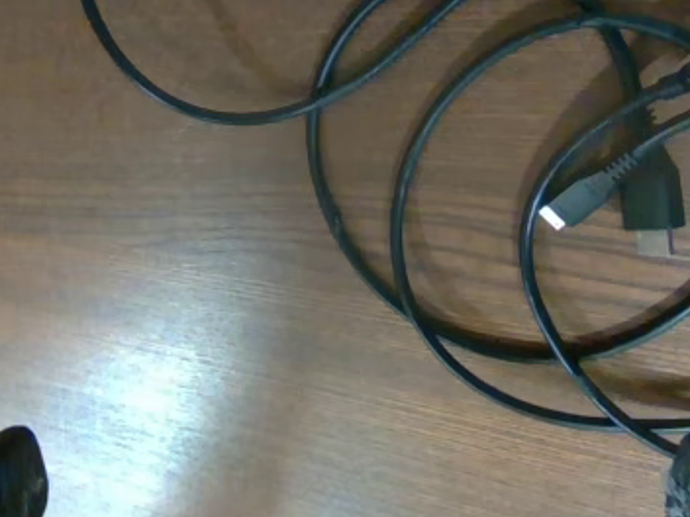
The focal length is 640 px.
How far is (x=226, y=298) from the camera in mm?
330

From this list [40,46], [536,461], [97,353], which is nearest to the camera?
[536,461]

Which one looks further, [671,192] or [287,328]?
[287,328]

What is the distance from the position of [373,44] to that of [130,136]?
142 millimetres

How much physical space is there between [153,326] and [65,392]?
9.8 cm

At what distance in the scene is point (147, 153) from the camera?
0.326m

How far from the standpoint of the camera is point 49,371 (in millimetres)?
408

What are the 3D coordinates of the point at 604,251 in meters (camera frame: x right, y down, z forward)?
(0.101, -0.003, 0.245)

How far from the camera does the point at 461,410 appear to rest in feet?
0.955

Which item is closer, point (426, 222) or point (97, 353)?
point (426, 222)

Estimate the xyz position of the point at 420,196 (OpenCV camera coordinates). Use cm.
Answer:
(3.2, -2.6, 27.0)

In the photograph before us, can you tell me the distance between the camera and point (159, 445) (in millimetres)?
384

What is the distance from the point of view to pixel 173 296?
1.134 ft

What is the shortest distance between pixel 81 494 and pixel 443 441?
0.885 feet

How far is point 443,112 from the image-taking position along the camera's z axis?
25.6cm

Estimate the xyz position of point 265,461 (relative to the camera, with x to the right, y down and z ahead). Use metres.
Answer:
(-0.043, 0.111, 0.351)

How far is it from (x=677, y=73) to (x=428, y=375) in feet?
0.526

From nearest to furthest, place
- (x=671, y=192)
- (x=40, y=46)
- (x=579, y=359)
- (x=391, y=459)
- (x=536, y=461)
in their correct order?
1. (x=671, y=192)
2. (x=579, y=359)
3. (x=536, y=461)
4. (x=391, y=459)
5. (x=40, y=46)

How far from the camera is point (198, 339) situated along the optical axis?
34.7cm

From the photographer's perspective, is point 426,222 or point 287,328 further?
point 287,328

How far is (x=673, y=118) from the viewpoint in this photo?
213 millimetres

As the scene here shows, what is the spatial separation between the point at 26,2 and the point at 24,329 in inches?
7.82

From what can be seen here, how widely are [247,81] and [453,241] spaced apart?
11.9 centimetres
